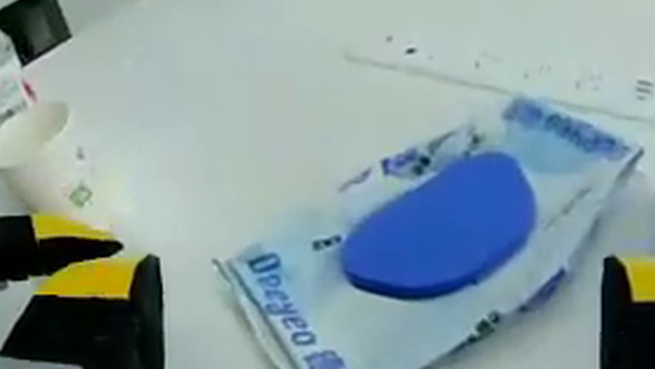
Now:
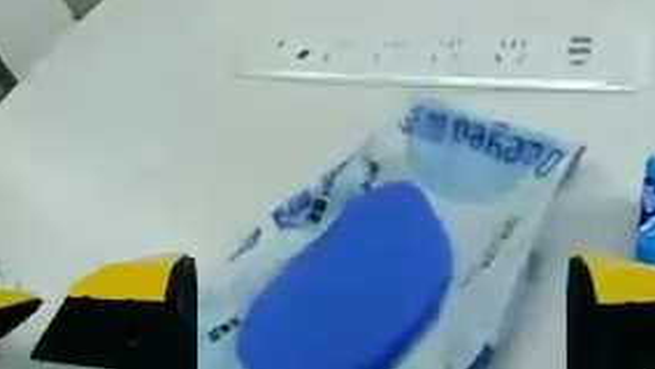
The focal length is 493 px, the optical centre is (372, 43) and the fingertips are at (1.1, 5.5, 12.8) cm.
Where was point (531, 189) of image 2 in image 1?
[603, 170]
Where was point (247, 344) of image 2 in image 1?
[348, 257]
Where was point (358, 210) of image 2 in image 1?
[460, 168]
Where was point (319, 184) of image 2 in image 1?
[425, 146]
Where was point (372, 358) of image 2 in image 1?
[462, 273]
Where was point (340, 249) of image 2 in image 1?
[440, 193]
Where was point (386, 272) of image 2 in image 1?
[479, 214]
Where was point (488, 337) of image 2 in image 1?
[563, 264]
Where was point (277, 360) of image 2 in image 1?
[375, 270]
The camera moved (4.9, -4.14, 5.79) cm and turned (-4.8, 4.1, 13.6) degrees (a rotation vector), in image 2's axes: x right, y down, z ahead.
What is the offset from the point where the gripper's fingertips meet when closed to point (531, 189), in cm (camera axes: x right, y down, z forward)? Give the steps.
In image 1: (603, 170)
Lens distortion: noticeable, but triangulation still works here
With the camera's turn undone = (603, 170) rotated by (4.8, -4.1, -13.6) degrees = (576, 73)
Parallax in y = 73 − 189 = -116 px
Pixels from centre = 73 − 43 = 30 px
Depth = (focal length × move down − pixels from centre × move ahead) / parallax = (493 × (-4.14) − 30 × 5.79) / (-116) = (-2041.02 − 173.7) / (-116) = -2214.72 / (-116) = 19.1 cm
Right of the camera ≈ 6.6 cm
Down from the camera ≈ 6.1 cm
From the fingertips = (right, down, depth) − fingertips = (6.6, 6.1, 19.1) − (1.1, 5.5, 12.8) = (5.5, 0.6, 6.3) cm
If I closed now, would that point be between the fingertips? no
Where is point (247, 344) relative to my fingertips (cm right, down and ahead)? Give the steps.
In image 1: (348, 257)
Lens distortion: too large to triangulate
Depth ≈ 18.0 cm
Right of the camera ≈ -5.5 cm
Down from the camera ≈ 13.1 cm
From the fingertips = (right, down, depth) − fingertips = (-5.5, 13.1, 18.0) − (1.1, 5.5, 12.8) = (-6.6, 7.6, 5.2) cm
If I closed now, would that point be between the fingertips? no
